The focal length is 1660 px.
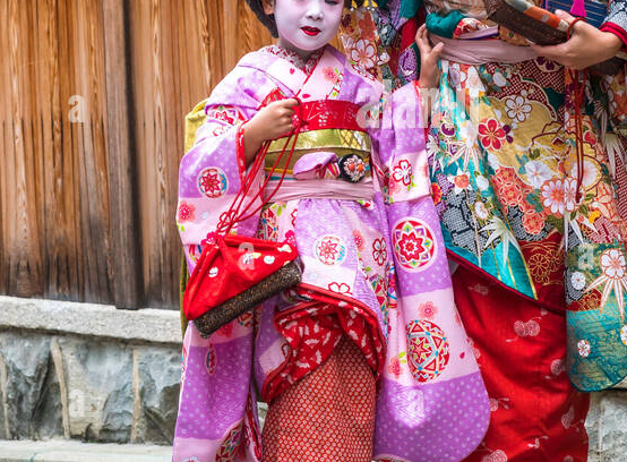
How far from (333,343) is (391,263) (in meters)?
0.27

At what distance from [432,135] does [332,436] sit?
2.92ft

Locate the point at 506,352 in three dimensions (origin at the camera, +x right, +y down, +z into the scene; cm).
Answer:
(53, 34, 460)

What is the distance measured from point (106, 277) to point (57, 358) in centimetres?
43

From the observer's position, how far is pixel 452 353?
14.6ft

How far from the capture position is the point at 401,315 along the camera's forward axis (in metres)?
4.49

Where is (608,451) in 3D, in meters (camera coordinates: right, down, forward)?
(0.99, 0.74, 5.60)

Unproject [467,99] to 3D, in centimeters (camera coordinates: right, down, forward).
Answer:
(43, -36, 458)

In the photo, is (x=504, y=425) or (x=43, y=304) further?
(x=43, y=304)

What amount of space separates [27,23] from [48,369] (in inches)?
59.3

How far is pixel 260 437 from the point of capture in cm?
462

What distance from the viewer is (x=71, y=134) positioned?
23.6ft

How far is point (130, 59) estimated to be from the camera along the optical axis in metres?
6.94

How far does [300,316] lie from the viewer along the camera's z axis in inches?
173

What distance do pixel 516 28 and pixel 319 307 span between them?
0.89 metres

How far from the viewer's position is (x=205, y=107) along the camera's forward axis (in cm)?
451

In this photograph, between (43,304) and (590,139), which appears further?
(43,304)

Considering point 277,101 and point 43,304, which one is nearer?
point 277,101

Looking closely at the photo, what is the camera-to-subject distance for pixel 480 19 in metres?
4.51

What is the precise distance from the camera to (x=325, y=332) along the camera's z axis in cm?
442

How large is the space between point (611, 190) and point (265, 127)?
1.01 meters
